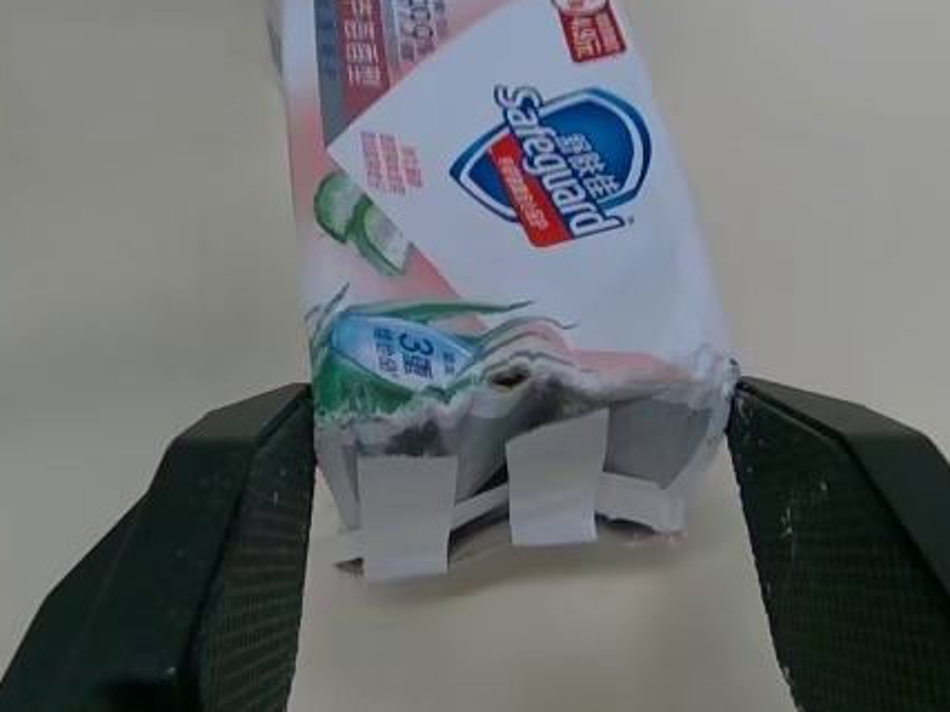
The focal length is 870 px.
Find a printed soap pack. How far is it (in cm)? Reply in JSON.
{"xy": [523, 368], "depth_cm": 9.3}
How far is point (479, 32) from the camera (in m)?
0.132
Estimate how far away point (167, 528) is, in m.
0.067
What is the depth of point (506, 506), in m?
0.107
